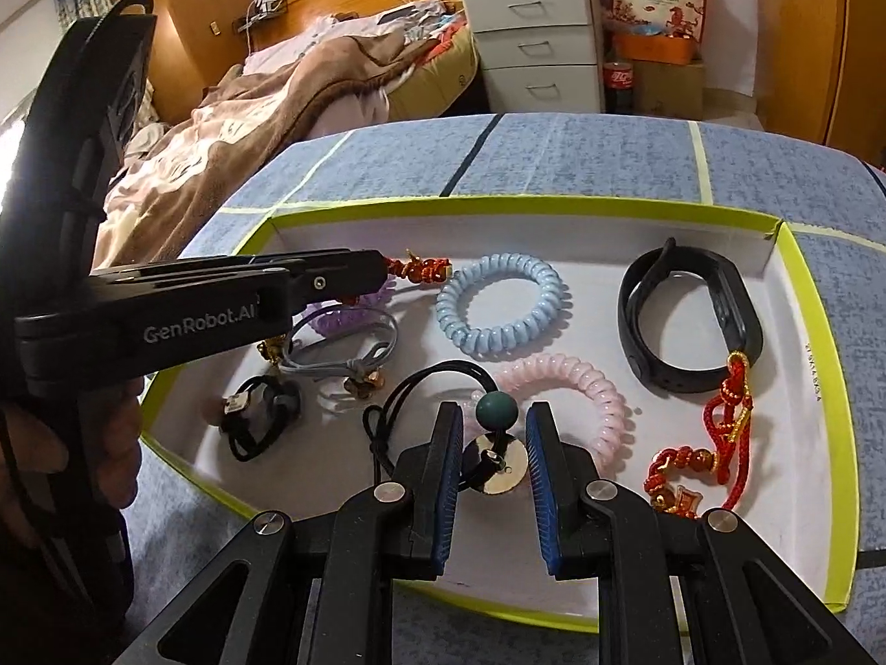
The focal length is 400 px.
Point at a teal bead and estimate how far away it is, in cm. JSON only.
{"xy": [495, 411], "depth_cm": 12.0}
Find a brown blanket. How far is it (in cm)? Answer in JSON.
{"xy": [168, 195], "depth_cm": 56.4}
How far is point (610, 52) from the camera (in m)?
1.137
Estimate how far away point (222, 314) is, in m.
0.079
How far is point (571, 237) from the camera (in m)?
0.172
